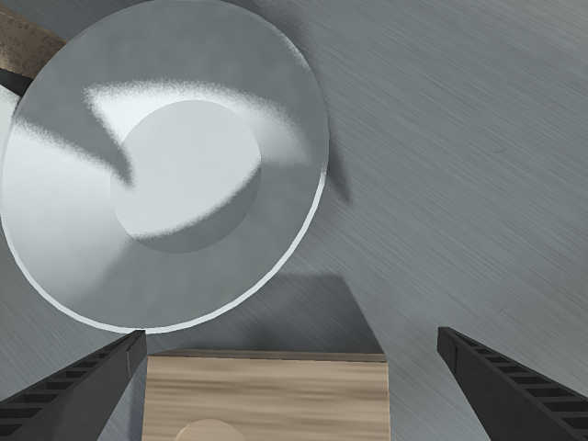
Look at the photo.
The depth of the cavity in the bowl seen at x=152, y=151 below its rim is 3.0 cm.
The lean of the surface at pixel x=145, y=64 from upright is 48 degrees.
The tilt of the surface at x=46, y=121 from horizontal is 44 degrees.
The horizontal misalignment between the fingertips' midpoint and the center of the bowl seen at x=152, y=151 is 9.6 cm.
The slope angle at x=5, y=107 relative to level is 90 degrees.
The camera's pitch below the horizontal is 75 degrees.
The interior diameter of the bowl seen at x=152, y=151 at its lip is 14.2 cm.
